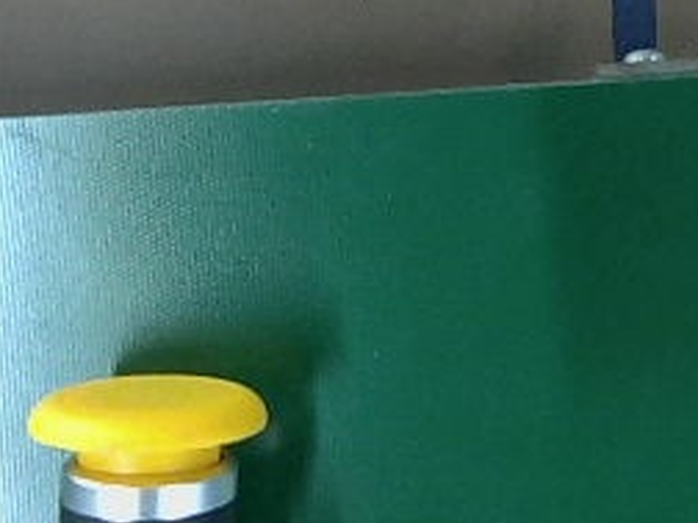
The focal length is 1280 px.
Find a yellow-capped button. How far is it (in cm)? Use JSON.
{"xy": [134, 427], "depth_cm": 22.5}
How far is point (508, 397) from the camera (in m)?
0.235
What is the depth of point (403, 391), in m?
0.236
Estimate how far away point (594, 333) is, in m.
0.235
